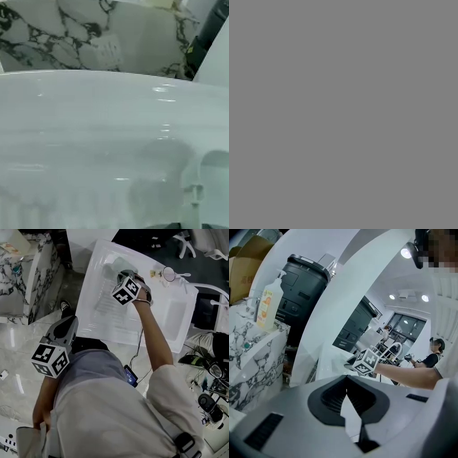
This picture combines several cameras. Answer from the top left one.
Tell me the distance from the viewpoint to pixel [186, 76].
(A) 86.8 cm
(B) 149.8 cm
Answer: (A)
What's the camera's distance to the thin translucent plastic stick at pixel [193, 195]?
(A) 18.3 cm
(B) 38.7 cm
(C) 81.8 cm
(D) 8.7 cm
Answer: (D)
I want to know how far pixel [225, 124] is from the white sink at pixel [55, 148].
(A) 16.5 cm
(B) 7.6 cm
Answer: (A)
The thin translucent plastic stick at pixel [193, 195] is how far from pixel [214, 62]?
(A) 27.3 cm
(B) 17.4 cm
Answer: (A)
